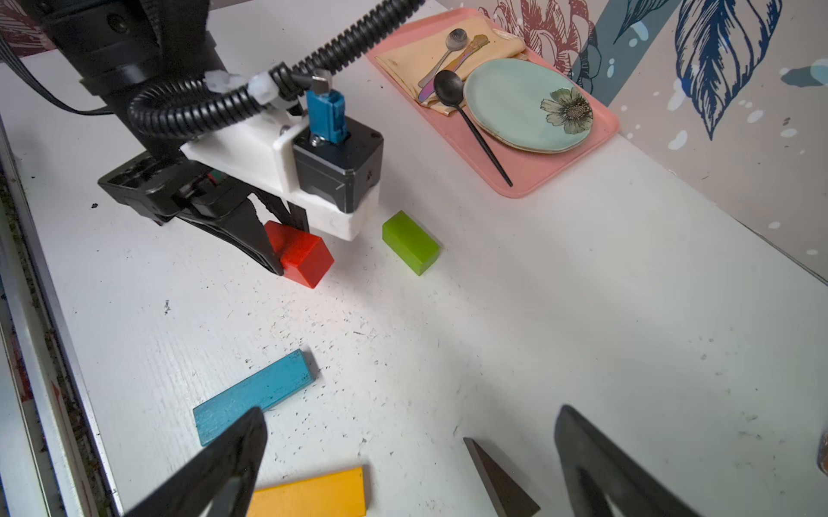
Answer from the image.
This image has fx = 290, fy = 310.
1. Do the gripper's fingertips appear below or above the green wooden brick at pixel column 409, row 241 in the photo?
below
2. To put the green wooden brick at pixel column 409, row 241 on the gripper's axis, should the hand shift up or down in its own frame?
down
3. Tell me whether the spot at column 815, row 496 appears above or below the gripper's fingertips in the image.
below
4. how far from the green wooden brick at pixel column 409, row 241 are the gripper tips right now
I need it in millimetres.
221 mm
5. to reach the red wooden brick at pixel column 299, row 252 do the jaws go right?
no
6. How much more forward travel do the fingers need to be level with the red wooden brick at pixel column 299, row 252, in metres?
0.132 m
